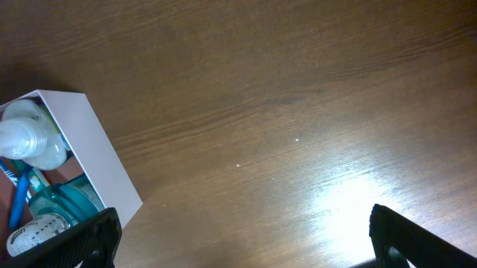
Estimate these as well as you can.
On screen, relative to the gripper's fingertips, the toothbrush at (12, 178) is higher.
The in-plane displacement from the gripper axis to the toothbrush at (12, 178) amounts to 32.8 cm to the left and 13.3 cm down.
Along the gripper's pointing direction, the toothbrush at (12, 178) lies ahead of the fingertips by 21.6 cm.
